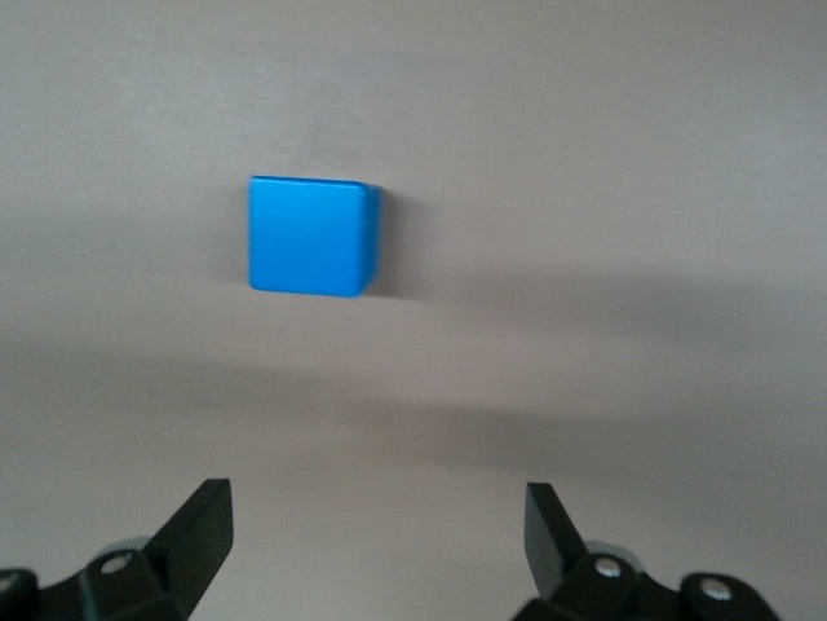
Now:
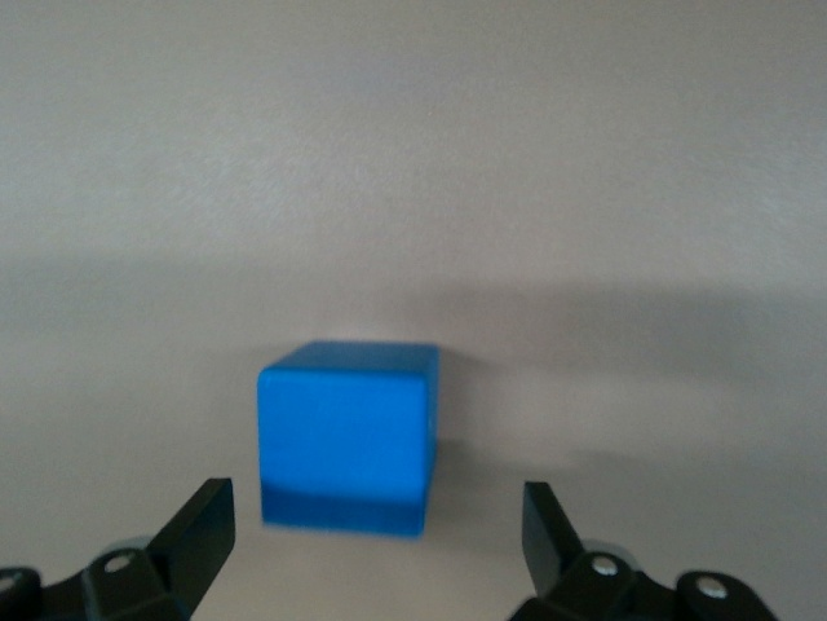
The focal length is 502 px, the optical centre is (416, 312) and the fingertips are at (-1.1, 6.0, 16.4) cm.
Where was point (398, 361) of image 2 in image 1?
[350, 185]
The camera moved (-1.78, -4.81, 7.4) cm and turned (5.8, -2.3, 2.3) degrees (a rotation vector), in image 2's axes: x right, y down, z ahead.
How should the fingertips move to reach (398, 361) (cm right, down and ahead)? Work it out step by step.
Same point in image 1: (350, 185)
Lens distortion: small
Without the rotation = (350, 185) rotated by (-5.8, 2.3, -2.3) degrees = (368, 241)
Shift in y = 241 - 361 = -120 px
Pixels from centre = 241 - 312 = -71 px
Depth = (focal length * move down - pixels from centre * move ahead) / shift = (502 * (-4.81) - (-71) * 7.4) / (-120) = (-2414.62 - (-525.4)) / (-120) = -1889.22 / (-120) = 15.7 cm
Right of the camera = (x - centre x) * depth / focal length = (398 - 416) * 15.7 / 502 = -0.6 cm
Down from the camera = (y - centre y) * depth / focal length = (361 - 312) * 15.7 / 502 = 1.5 cm
From the fingertips = (right, down, depth) - fingertips = (-0.6, 1.5, 15.7) - (-1.1, 6.0, 16.4) = (0.5, -4.5, -0.7) cm
Between the fingers? no
